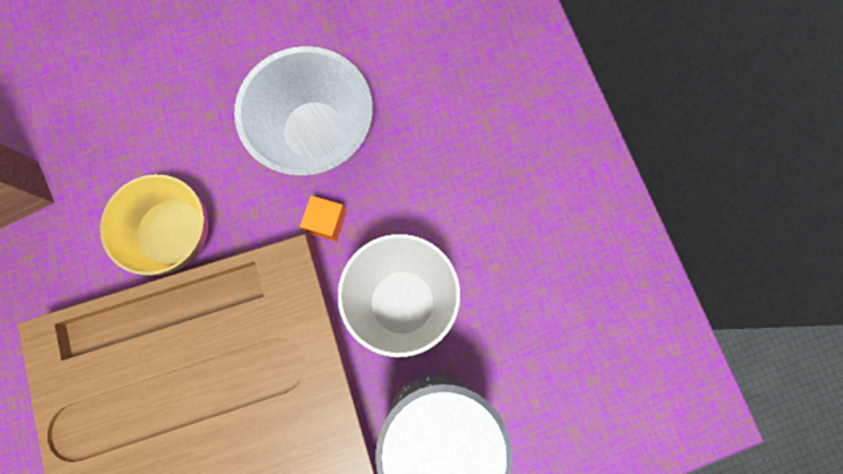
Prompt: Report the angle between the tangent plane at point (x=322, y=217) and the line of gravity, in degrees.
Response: 90 degrees

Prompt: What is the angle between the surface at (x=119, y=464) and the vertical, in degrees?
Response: 90 degrees

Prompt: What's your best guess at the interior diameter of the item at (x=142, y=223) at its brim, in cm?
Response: 7 cm

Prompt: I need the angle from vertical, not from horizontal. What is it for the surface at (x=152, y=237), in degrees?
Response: 90 degrees

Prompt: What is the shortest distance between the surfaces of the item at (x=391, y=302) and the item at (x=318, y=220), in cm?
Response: 4 cm

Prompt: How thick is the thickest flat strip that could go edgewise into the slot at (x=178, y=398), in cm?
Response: 4 cm

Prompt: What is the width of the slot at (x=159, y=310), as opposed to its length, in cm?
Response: 3 cm

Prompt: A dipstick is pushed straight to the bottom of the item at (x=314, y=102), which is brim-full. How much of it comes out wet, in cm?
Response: 4 cm

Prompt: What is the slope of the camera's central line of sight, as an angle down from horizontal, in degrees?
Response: 79 degrees

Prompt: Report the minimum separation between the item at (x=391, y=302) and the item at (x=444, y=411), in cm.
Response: 2 cm

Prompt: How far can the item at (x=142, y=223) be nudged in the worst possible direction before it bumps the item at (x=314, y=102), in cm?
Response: 5 cm

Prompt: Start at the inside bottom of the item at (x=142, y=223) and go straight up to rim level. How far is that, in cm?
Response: 3 cm

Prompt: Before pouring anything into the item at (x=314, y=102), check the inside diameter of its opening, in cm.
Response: 9 cm

